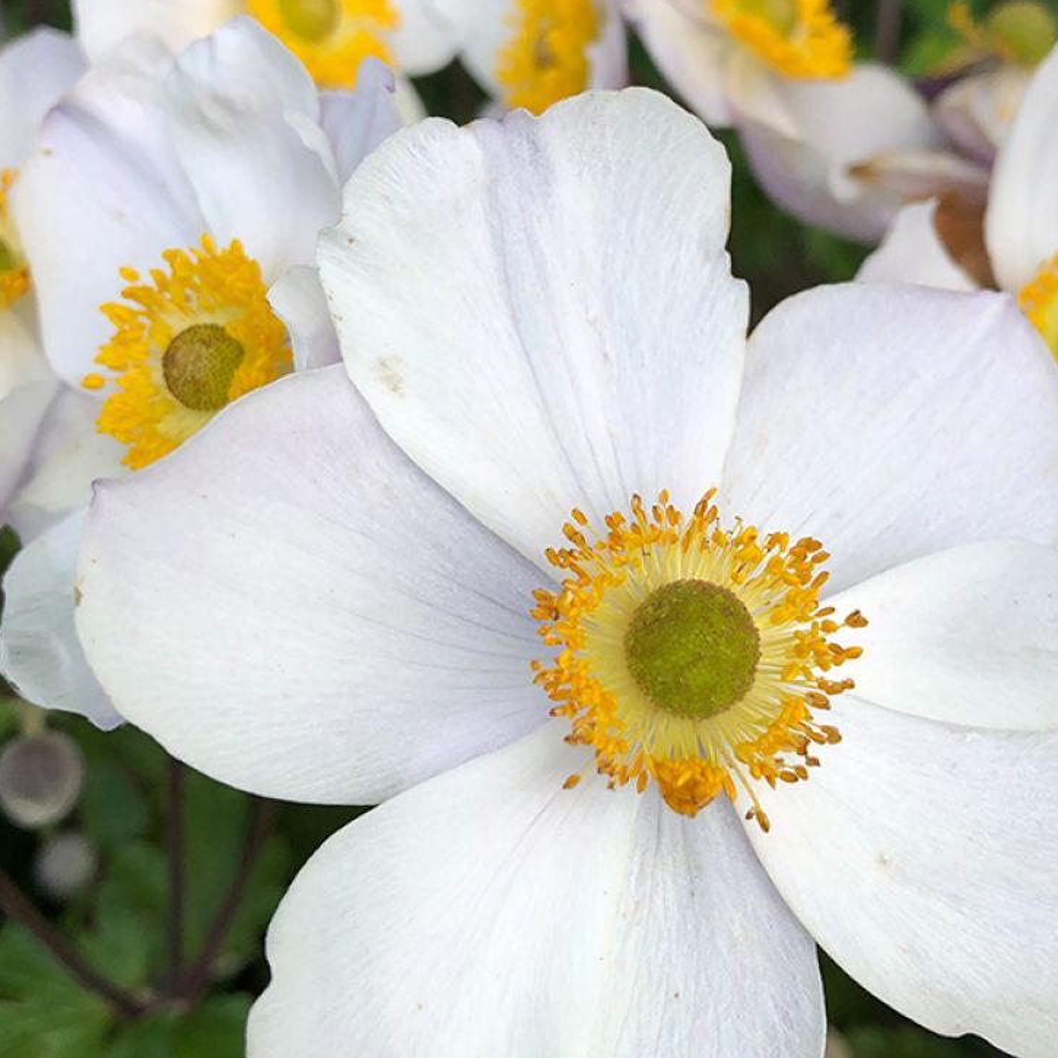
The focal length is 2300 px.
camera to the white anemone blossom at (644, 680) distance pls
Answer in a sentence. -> In camera coordinates, the white anemone blossom at (644, 680) has a depth of 153 mm.
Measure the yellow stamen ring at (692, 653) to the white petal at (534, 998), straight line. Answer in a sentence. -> In the real scene, the yellow stamen ring at (692, 653) and the white petal at (534, 998) are separated by 24 mm, point to point.
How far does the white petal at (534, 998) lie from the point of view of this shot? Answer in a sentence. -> The distance between the lens and the white petal at (534, 998) is 147 mm.
